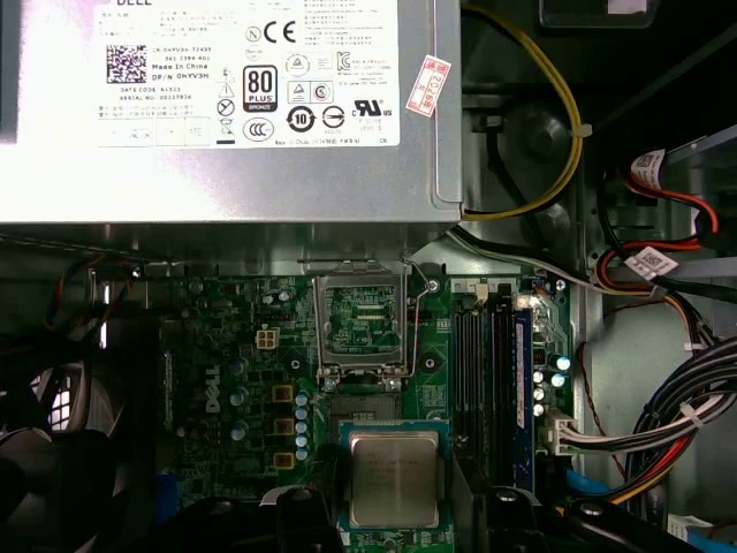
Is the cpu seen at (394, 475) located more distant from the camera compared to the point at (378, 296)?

Nope.

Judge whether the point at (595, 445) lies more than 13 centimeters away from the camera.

Yep.

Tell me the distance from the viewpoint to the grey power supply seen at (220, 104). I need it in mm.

115 millimeters.

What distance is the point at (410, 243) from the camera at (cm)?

16.8 centimeters.

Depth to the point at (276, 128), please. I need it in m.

0.115 meters.

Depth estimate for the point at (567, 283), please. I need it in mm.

257 millimeters.

